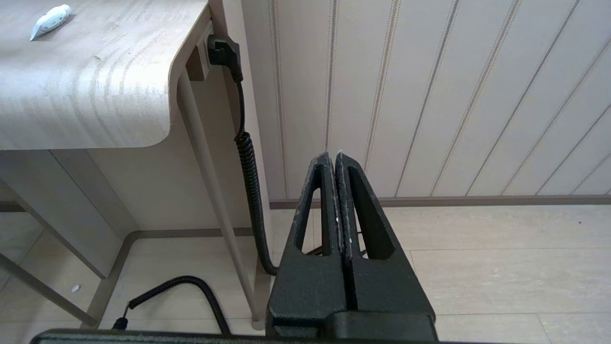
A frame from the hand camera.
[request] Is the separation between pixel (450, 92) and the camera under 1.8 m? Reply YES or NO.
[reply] YES
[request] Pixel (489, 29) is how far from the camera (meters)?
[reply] roughly 0.715 m
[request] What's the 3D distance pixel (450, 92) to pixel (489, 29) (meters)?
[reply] roughly 0.177 m
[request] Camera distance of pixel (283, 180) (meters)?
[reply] roughly 1.106 m
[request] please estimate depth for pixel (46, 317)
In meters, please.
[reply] roughly 0.934 m
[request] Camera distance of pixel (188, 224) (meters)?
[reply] roughly 1.113 m
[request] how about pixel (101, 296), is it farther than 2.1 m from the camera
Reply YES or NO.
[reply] NO
